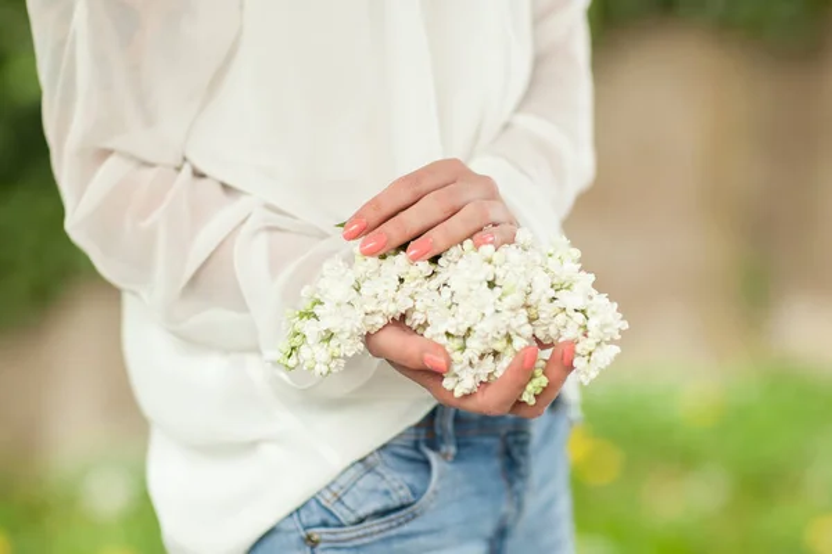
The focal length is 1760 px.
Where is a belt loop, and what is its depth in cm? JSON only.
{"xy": [445, 432], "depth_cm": 163.2}
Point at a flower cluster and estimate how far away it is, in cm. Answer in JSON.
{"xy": [461, 309], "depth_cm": 139.4}
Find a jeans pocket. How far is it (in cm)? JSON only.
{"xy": [373, 495], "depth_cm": 157.7}
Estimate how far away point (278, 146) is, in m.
1.591
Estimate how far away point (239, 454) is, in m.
1.627
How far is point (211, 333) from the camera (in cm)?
160.1
